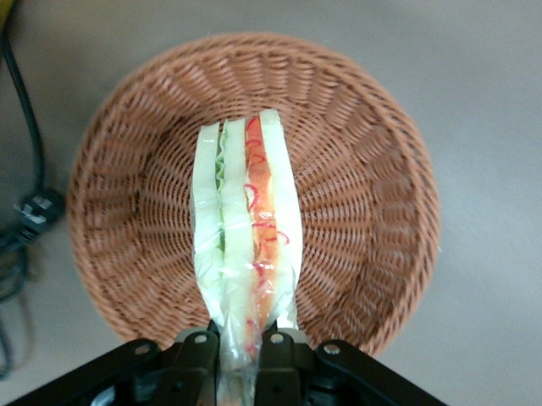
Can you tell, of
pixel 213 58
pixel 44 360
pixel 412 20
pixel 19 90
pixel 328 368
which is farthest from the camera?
pixel 44 360

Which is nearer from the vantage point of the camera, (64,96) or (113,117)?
(113,117)

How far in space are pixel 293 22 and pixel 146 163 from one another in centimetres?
17.8

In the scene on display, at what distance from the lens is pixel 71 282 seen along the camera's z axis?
1.099 ft

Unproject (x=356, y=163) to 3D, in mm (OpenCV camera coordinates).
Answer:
(71, -38, 282)

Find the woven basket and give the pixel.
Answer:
[364,194]

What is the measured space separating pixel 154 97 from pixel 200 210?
15.0cm

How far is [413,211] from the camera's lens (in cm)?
24.8

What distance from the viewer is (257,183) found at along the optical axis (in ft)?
0.51

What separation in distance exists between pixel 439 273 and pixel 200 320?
0.23 metres

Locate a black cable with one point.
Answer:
(26, 211)

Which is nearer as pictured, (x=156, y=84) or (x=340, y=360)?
(x=340, y=360)

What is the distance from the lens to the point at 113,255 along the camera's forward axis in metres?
0.29

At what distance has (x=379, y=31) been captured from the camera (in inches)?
10.83

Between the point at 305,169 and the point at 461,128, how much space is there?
14.1 cm

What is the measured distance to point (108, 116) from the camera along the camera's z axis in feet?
0.81

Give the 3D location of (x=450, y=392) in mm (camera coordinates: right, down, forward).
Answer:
(178, 187, 329)

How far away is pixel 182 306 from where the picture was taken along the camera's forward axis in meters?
0.31

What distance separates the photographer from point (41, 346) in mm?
351
